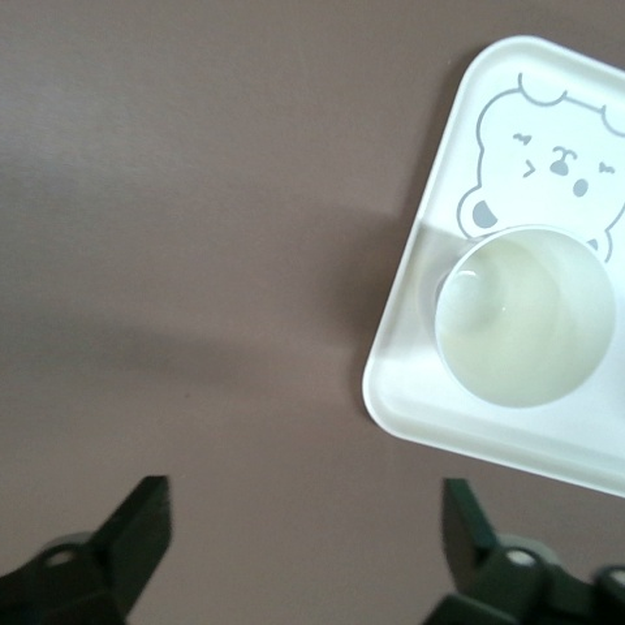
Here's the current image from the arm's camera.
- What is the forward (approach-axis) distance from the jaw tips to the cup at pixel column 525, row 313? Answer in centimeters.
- 12.3 centimeters
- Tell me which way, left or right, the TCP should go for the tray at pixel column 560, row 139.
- Right
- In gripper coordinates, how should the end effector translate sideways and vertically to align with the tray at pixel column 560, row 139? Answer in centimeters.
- 13.0 centimeters right / 14.8 centimeters up
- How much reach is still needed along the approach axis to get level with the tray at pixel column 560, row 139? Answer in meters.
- 0.118 meters
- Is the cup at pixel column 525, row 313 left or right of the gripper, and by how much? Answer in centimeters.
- 11.5 centimeters right
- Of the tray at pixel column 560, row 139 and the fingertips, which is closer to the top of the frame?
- The tray at pixel column 560, row 139
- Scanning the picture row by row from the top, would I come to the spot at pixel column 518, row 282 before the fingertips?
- Yes
